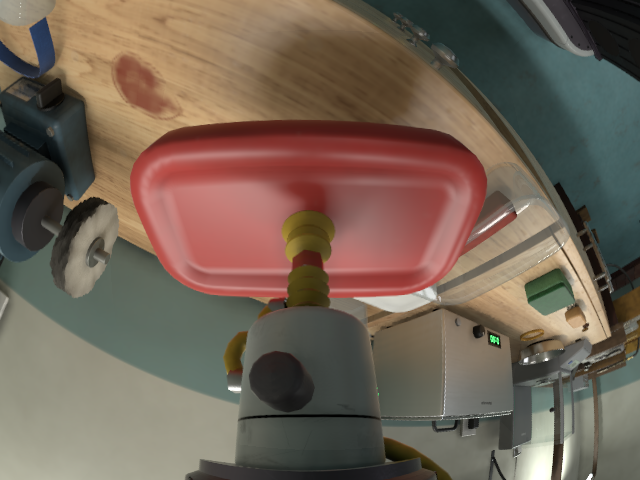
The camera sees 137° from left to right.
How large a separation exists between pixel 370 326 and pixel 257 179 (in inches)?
18.73

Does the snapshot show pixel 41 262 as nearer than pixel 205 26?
No

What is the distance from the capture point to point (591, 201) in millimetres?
948

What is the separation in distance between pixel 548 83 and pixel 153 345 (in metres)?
1.41

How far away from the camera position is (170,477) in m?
0.26

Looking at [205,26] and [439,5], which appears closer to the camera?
[205,26]

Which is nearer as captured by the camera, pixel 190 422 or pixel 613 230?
pixel 190 422

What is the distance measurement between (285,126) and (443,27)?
942mm

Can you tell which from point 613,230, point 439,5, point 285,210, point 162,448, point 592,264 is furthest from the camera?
point 613,230

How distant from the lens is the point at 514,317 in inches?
16.15

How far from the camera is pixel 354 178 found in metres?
0.11

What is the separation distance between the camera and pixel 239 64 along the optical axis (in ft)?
0.52

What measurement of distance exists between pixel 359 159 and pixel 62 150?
12.30 inches

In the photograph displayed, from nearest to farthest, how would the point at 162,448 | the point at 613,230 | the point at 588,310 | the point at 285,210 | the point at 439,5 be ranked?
the point at 285,210 → the point at 162,448 → the point at 588,310 → the point at 439,5 → the point at 613,230

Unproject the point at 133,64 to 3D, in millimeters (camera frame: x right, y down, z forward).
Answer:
(-161, -151, 155)

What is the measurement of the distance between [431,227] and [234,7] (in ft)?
0.61

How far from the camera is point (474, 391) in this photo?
335mm

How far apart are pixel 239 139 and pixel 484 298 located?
0.42 metres

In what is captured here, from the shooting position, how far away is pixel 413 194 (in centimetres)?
11.2

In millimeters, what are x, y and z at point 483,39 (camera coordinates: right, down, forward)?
(556, -681, 606)

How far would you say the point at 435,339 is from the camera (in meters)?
0.37

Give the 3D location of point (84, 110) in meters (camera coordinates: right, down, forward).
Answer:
(-0.257, -0.141, 0.186)

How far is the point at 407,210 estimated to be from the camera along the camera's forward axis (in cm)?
11.7
